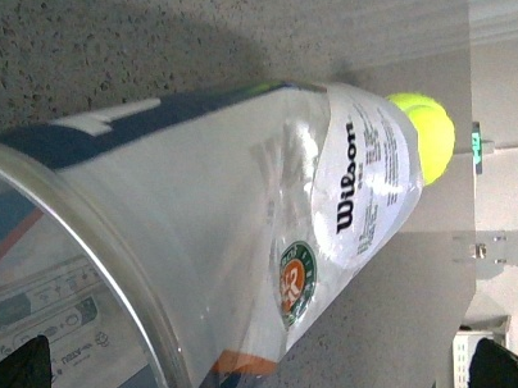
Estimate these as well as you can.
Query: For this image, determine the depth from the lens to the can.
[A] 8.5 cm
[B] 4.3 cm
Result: A
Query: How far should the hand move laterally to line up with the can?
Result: Left: 1.5 cm
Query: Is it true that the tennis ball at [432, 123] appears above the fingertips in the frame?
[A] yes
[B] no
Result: A
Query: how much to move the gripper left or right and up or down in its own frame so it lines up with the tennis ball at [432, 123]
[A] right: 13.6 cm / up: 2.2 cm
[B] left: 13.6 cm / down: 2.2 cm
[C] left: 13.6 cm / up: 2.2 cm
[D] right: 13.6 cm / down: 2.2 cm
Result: D
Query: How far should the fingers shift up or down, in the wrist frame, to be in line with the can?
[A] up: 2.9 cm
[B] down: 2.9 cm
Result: A
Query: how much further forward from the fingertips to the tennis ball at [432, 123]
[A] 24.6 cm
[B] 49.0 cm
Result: A
